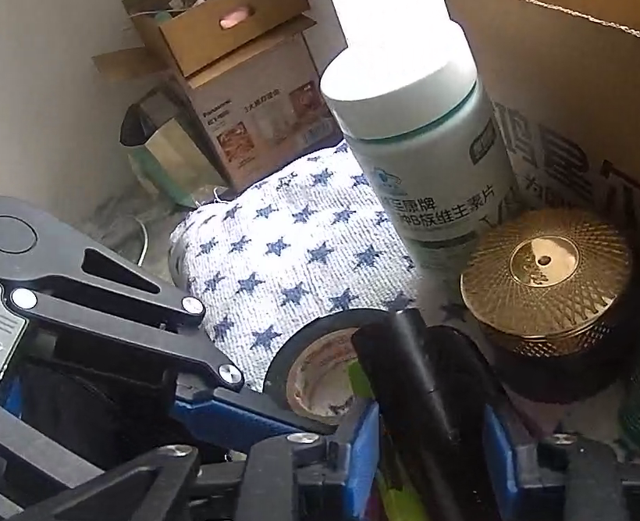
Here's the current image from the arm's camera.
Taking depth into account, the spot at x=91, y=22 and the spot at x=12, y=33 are 0.232m apart.
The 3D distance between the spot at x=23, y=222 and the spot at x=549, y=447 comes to 0.173m.
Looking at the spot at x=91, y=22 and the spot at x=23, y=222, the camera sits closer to the spot at x=23, y=222.
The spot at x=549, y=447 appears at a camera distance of 0.093m.
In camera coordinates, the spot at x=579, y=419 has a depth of 0.201m.
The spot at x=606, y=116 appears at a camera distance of 0.182m.
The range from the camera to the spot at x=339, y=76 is 0.217m.
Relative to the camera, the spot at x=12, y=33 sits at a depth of 1.374m.
